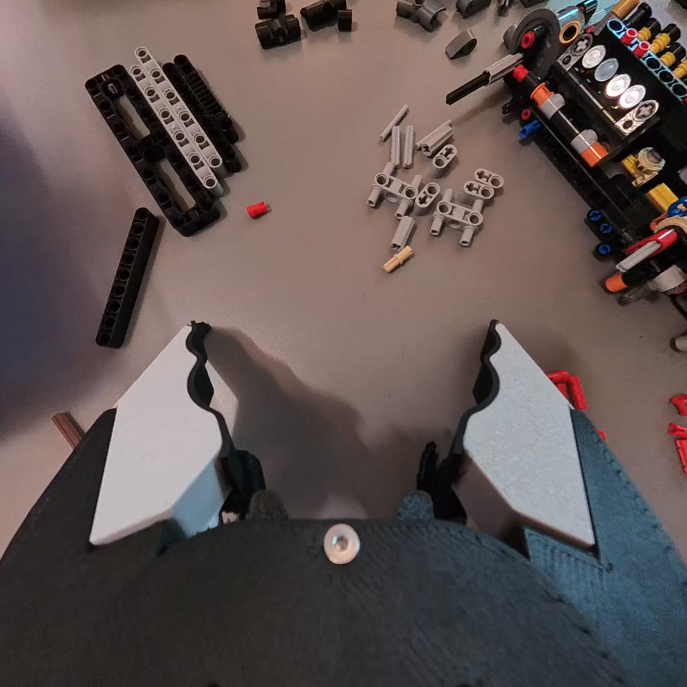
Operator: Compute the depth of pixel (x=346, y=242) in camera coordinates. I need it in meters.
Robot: 0.150 meters
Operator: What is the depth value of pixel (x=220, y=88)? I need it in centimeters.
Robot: 16.4 centimeters
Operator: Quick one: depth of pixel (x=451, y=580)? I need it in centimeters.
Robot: 4.5 centimeters
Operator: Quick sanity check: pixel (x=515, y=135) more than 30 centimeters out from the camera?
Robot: nope
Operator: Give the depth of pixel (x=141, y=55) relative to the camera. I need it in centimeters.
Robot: 16.1 centimeters
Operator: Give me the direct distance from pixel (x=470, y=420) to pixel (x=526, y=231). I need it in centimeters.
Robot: 12.4 centimeters
